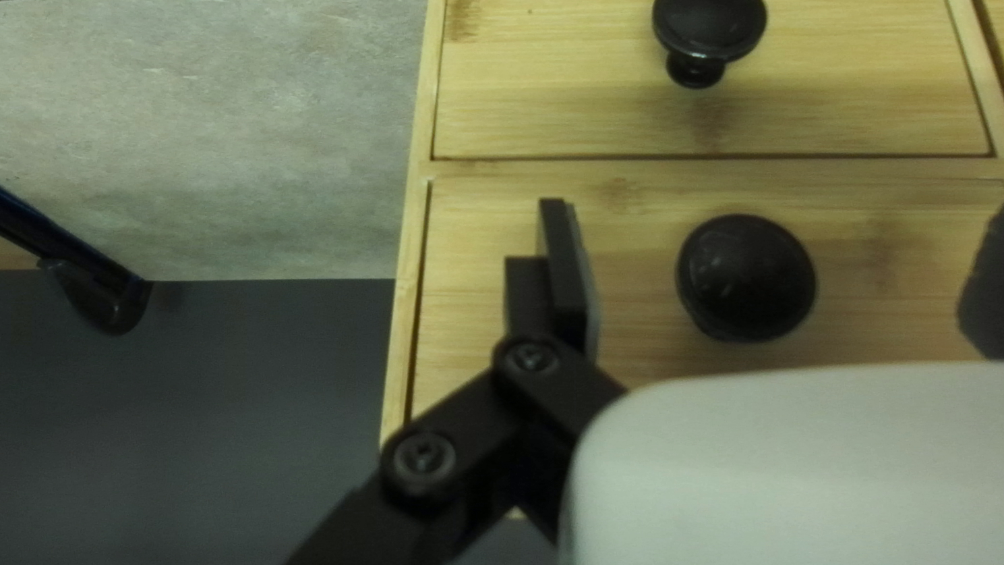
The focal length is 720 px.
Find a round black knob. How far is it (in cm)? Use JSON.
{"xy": [707, 9], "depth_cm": 19.6}
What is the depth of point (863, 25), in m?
0.216
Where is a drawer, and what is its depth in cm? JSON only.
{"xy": [851, 82], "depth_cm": 20.7}
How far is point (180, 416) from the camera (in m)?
0.570
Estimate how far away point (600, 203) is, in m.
0.197
